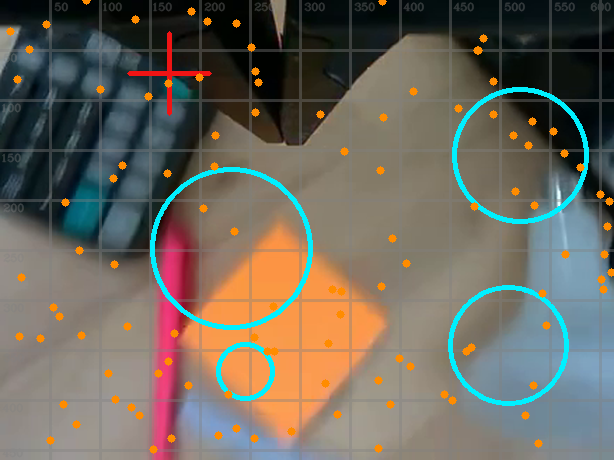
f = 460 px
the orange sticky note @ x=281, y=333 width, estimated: 3 in
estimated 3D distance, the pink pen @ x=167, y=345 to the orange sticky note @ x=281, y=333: 2 in
